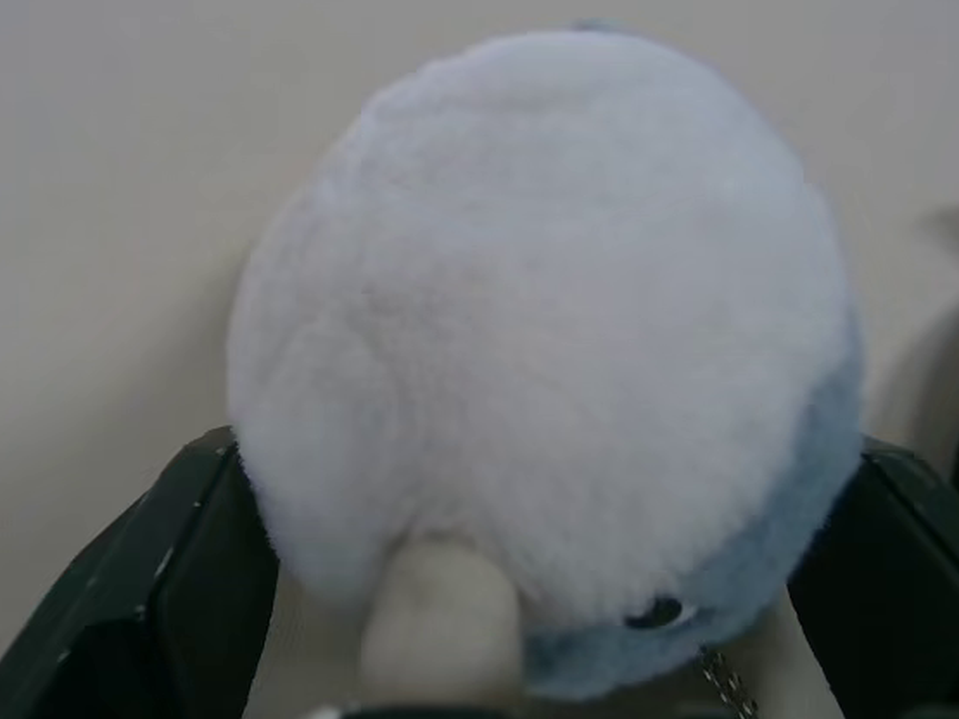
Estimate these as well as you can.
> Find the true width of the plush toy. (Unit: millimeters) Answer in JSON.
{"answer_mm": 68}
